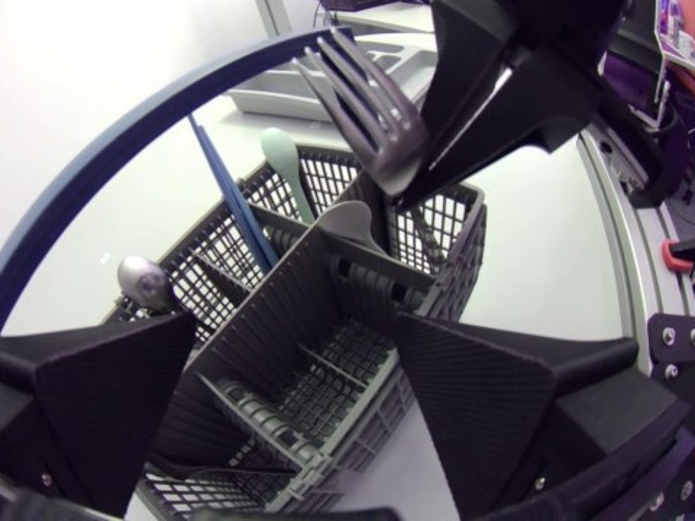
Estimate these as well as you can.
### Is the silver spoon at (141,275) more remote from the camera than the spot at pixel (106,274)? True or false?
False.

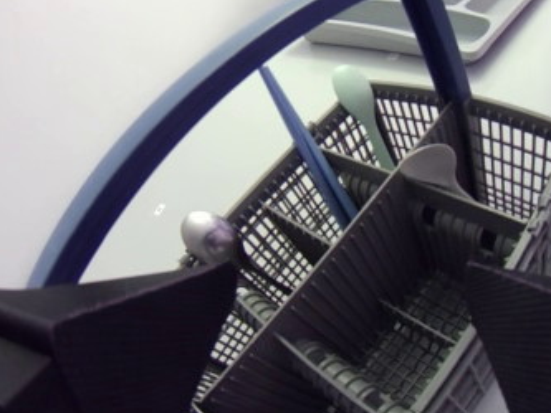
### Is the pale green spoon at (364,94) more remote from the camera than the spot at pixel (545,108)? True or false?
False.

